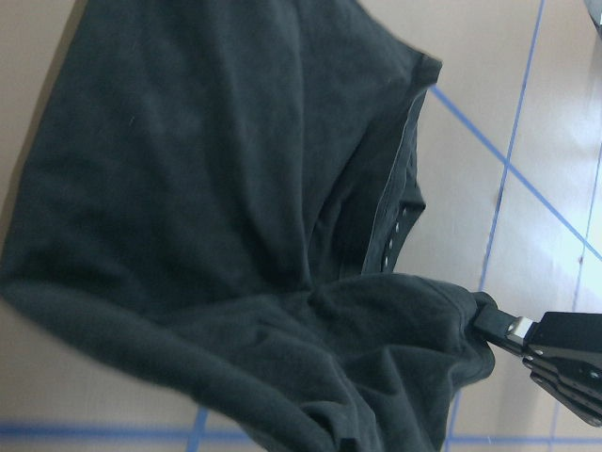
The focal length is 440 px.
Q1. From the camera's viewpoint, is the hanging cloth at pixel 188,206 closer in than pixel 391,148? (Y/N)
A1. Y.

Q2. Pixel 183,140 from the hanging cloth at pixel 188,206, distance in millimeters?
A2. 46 millimeters.

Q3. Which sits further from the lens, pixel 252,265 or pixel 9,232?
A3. Pixel 252,265.

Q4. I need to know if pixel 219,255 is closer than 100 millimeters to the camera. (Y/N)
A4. N.

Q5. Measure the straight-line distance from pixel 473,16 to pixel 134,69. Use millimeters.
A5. 456 millimeters.

